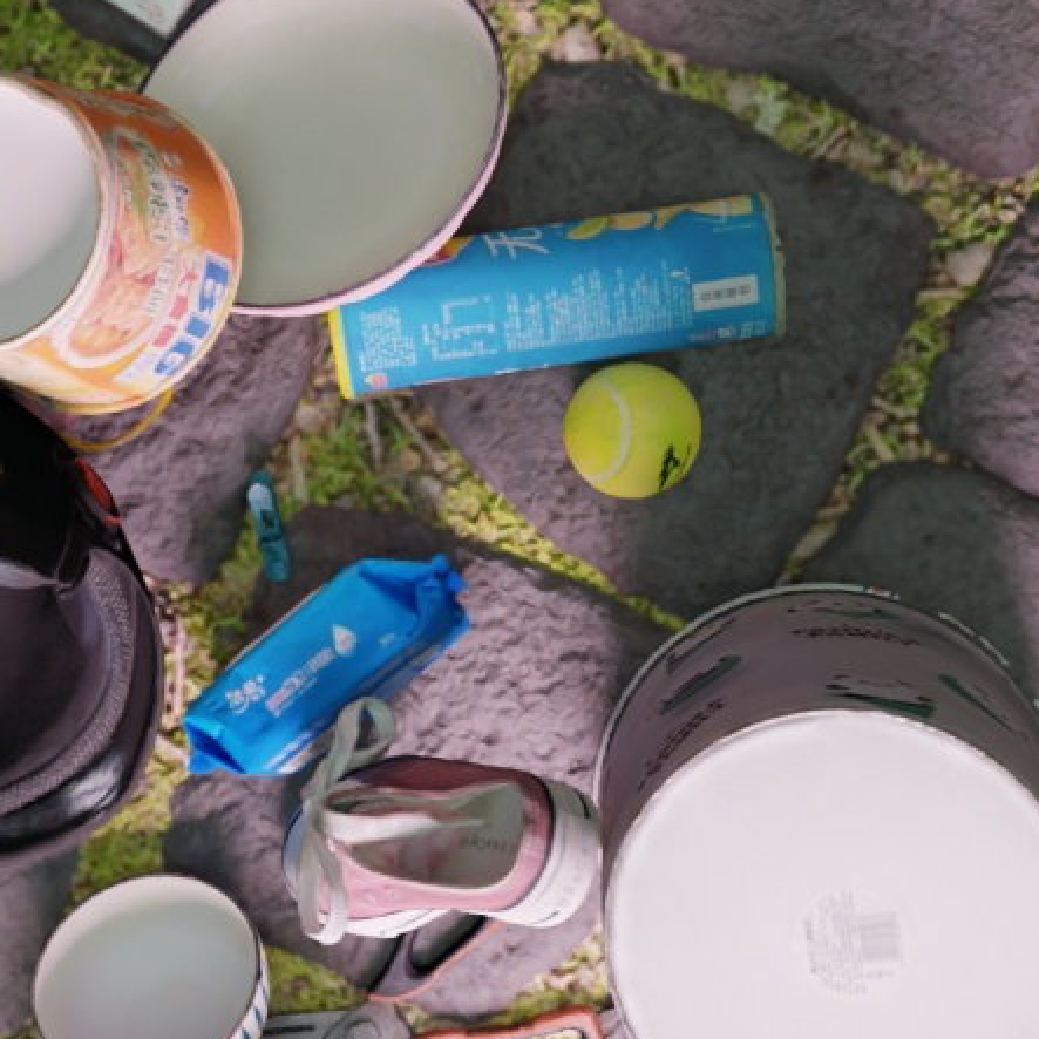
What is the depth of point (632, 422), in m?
0.99
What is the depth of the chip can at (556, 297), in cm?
102.2
